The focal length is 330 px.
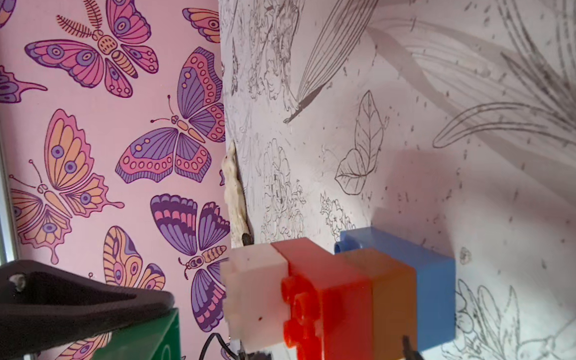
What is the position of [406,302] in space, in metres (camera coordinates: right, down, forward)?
(0.044, 0.042, 0.117)

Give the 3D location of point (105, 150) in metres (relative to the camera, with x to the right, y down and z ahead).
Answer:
(-0.347, -0.053, 0.710)

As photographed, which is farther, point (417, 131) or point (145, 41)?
point (145, 41)

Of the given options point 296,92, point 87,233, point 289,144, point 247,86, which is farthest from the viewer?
point 87,233

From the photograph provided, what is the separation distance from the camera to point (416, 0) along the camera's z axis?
0.14 metres

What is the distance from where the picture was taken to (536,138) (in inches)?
3.52

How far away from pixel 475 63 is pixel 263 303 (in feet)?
0.37

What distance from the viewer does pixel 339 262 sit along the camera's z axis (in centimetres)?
13.2

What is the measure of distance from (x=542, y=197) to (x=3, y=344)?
0.18 m

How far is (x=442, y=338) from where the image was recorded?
0.12 metres

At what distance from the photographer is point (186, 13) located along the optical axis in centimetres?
71.2

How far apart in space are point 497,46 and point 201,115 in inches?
27.58

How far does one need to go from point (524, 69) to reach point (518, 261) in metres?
0.06

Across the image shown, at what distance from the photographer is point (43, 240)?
2.316 ft

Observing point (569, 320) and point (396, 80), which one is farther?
point (396, 80)

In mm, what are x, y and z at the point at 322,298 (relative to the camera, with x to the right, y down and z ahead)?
(12, 36, 107)

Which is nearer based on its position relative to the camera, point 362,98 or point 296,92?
point 362,98

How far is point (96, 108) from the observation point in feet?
2.28

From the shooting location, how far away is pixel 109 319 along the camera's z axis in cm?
14.5

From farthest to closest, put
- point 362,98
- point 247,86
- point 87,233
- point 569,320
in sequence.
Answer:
point 87,233, point 247,86, point 362,98, point 569,320

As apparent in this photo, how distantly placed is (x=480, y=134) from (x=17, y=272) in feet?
0.64

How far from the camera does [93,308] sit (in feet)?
0.48

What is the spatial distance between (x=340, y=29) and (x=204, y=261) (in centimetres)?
69.4
